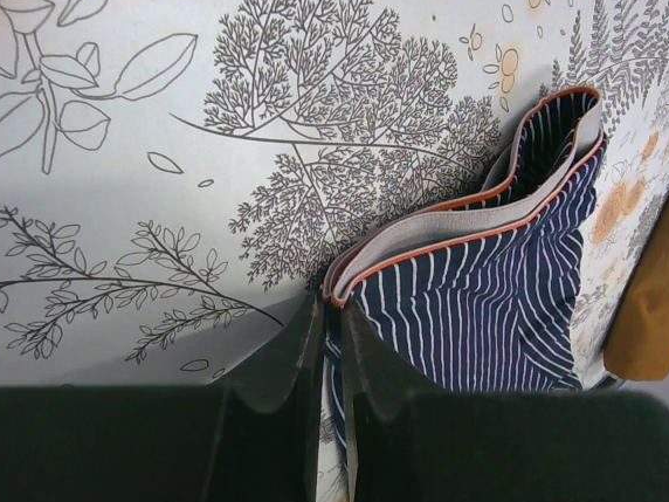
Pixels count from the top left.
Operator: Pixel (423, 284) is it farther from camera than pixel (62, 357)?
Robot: Yes
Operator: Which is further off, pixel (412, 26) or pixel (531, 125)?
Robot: Pixel (531, 125) is the farther one.
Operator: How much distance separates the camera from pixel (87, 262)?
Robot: 100 mm from the camera.
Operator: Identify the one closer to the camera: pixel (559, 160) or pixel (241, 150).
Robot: Pixel (241, 150), I think.
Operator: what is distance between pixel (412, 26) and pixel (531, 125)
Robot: The distance is about 81 mm.
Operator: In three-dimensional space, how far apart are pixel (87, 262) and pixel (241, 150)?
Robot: Estimated: 44 mm.
